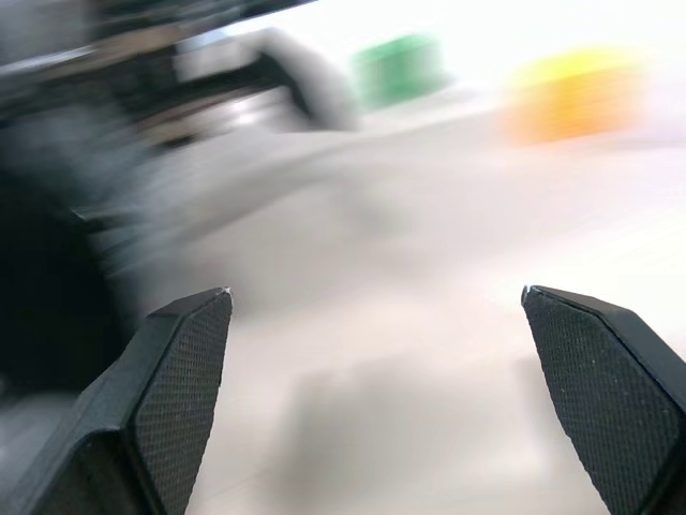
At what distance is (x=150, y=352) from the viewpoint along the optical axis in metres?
0.068

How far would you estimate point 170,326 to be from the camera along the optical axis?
0.073m

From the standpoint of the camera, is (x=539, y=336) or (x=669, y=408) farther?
(x=539, y=336)

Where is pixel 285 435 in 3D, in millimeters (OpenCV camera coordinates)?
(-15, 53, 124)

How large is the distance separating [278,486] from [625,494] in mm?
78

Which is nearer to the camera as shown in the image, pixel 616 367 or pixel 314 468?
pixel 616 367

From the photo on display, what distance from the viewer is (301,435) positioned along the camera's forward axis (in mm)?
123

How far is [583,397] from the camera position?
7.7 cm

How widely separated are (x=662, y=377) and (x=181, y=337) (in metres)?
0.075

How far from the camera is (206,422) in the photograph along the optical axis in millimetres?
80

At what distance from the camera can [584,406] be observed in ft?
0.253

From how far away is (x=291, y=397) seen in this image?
13.5 cm

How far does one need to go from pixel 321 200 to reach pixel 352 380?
0.119m

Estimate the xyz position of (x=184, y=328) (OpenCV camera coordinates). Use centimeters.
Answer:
(-2.6, 1.3, 7.3)

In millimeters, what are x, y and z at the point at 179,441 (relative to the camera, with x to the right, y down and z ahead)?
(-26, 30, 68)

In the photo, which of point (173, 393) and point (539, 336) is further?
point (539, 336)

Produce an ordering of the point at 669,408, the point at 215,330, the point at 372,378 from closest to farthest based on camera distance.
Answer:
the point at 669,408 → the point at 215,330 → the point at 372,378

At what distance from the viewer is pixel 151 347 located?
0.226 ft

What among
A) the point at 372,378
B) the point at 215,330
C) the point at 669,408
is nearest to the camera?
the point at 669,408

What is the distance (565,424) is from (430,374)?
49 millimetres

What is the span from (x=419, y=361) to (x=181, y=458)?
0.277ft

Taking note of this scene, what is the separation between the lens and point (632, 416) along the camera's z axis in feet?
0.214
